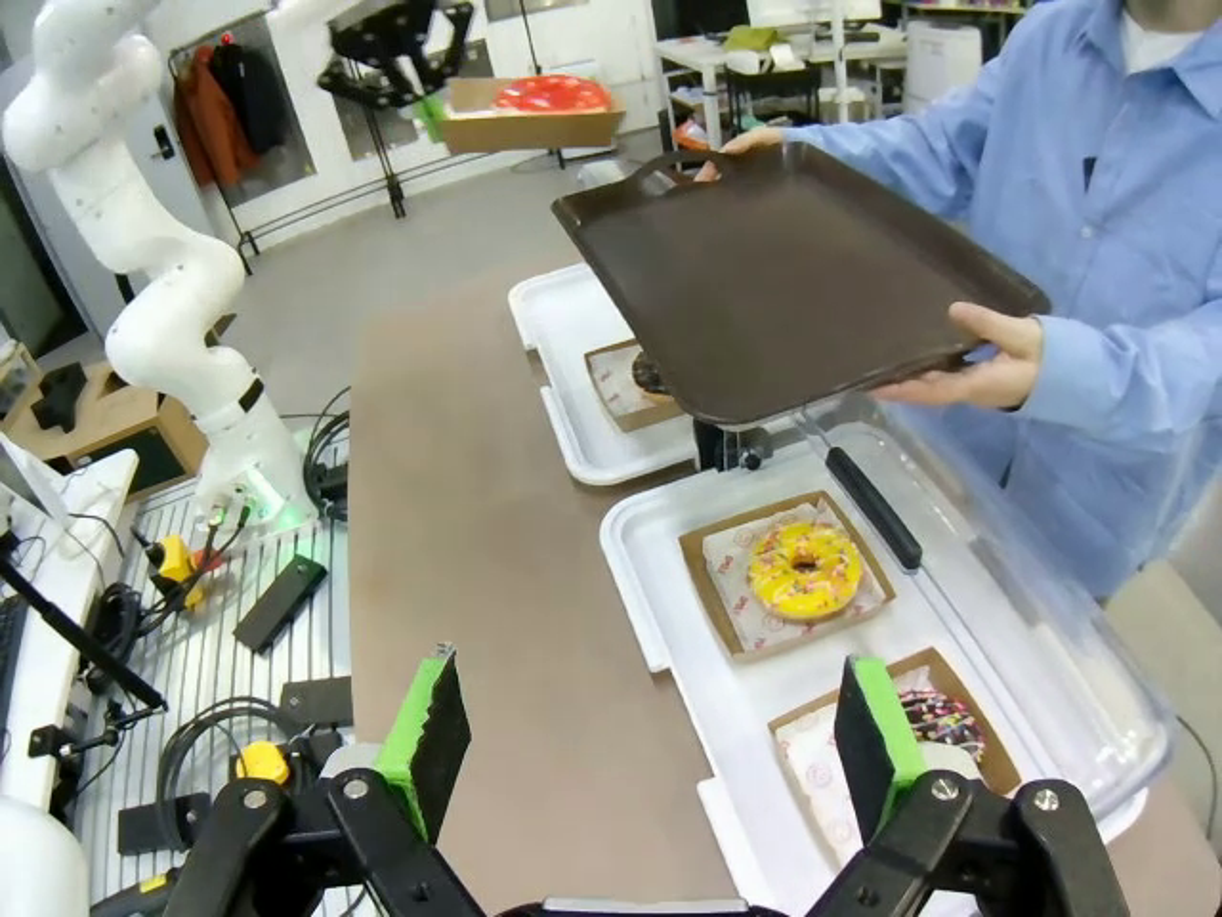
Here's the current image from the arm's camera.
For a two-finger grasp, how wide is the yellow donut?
8.9 centimeters, roughly.

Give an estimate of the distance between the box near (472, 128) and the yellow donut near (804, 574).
~43.0 centimeters

